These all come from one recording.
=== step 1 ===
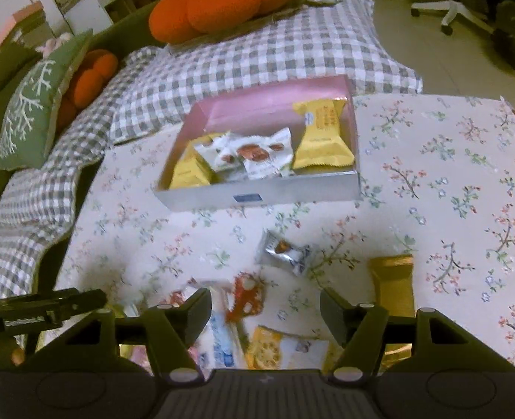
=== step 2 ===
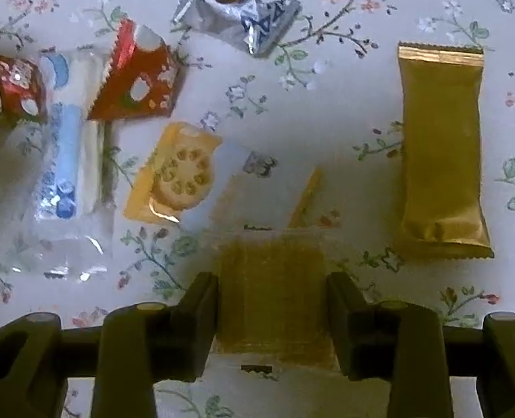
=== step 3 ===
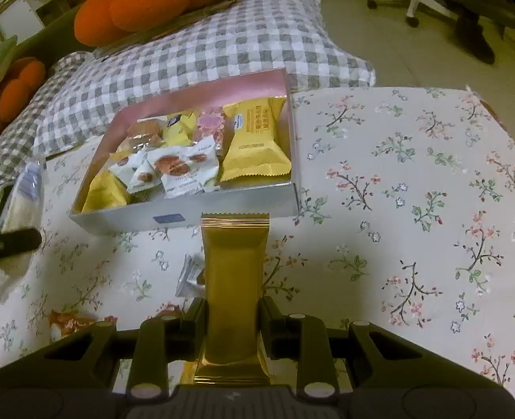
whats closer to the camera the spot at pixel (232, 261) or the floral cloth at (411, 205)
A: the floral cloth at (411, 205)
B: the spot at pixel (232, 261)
B
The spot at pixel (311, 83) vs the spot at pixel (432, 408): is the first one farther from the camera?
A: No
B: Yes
B
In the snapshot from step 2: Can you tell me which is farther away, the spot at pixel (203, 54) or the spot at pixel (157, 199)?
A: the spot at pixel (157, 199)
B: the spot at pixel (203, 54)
B
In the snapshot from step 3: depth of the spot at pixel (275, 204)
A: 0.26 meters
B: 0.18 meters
A
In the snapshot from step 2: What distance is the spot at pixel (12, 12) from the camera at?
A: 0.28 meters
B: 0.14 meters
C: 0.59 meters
A
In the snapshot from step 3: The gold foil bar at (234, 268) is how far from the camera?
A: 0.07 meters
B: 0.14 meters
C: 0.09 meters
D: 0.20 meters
B
